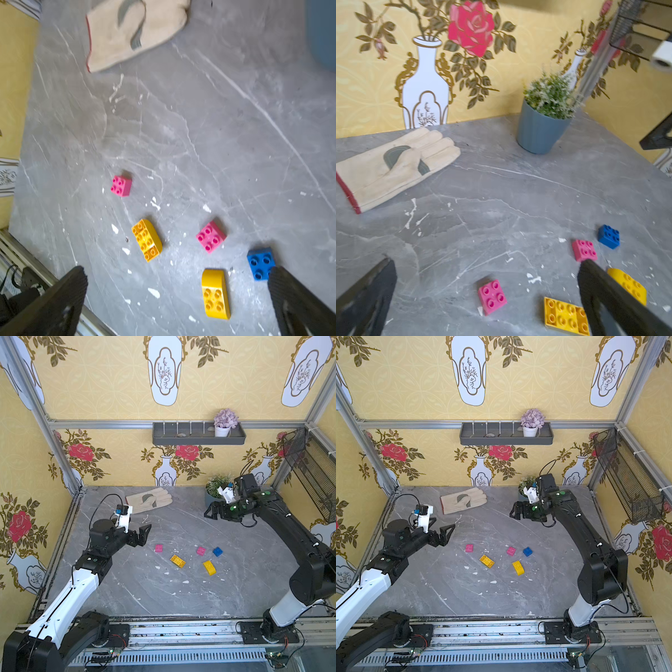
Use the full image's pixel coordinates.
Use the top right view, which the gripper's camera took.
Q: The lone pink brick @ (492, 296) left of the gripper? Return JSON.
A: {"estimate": false}
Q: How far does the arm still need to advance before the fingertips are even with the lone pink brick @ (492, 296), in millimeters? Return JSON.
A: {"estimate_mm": 96}
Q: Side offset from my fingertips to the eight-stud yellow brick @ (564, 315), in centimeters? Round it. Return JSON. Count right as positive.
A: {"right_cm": 12}
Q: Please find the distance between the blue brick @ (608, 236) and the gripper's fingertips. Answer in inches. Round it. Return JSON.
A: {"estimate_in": 15}
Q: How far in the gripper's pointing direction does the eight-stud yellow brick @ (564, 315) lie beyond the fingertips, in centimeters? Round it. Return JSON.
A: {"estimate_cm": 9}
